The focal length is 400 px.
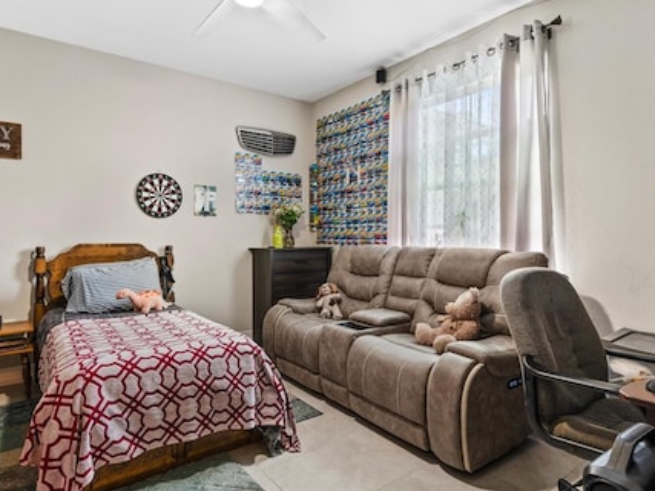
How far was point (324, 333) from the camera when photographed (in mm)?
2959

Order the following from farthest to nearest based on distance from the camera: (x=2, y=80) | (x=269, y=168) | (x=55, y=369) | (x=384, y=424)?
(x=269, y=168), (x=2, y=80), (x=384, y=424), (x=55, y=369)

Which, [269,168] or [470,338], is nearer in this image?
[470,338]

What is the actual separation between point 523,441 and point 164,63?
4150 millimetres

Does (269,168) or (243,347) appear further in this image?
(269,168)

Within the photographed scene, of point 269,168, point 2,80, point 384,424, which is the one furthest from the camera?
point 269,168

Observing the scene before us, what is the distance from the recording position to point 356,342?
8.85ft

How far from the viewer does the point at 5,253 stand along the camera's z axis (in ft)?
10.0

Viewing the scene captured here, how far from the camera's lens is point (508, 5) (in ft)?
9.57

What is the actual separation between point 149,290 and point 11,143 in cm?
158

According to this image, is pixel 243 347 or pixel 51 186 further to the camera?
pixel 51 186

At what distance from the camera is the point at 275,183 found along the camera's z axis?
457cm

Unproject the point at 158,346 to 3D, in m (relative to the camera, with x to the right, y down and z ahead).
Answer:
(-0.91, 0.54, 2.08)

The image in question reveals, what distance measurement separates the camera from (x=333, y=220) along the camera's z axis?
4570mm

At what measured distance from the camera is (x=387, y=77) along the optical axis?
155 inches

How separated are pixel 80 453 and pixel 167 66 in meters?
3.43

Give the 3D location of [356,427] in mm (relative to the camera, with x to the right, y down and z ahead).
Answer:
(182, 1196, 2576)

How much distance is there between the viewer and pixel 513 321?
5.35 feet

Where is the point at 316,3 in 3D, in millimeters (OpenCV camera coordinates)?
(-86, -1670, 2832)

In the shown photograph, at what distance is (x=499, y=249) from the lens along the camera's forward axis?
291cm

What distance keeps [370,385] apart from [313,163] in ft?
10.0

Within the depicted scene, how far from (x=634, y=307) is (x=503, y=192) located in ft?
3.49

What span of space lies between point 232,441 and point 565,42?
3.28 m
